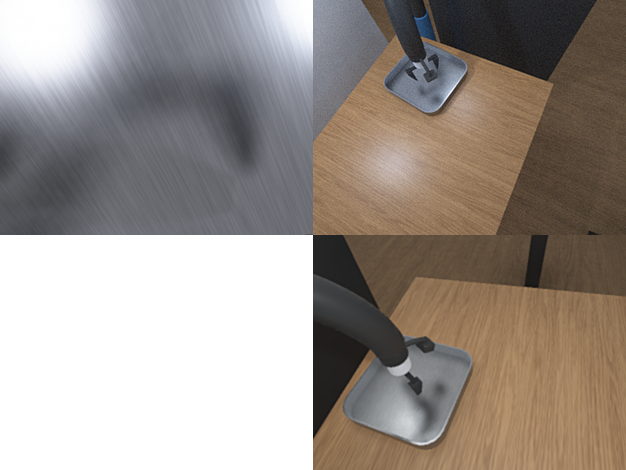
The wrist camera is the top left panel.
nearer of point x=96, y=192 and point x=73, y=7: Point x=73, y=7.
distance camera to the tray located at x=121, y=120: 12.2 cm.
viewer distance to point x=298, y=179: 13.7 cm.
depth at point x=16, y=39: 10.9 cm.
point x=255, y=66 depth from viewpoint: 11.9 cm.
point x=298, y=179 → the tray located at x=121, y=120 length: 6.5 cm.
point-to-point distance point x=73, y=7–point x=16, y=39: 1.9 cm.
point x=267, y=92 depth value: 12.3 cm.
